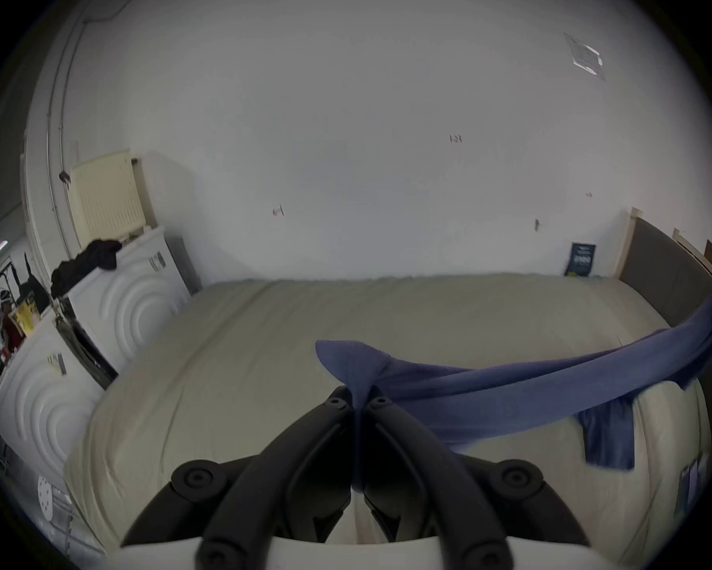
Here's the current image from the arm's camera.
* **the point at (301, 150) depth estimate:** 65.3 cm
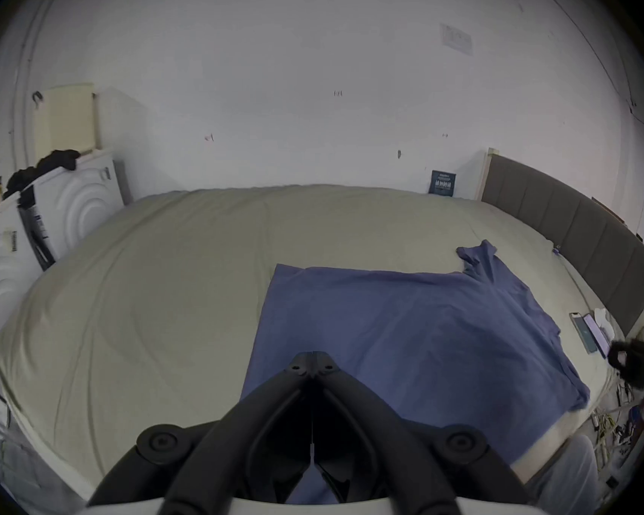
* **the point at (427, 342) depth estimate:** 29.2 cm
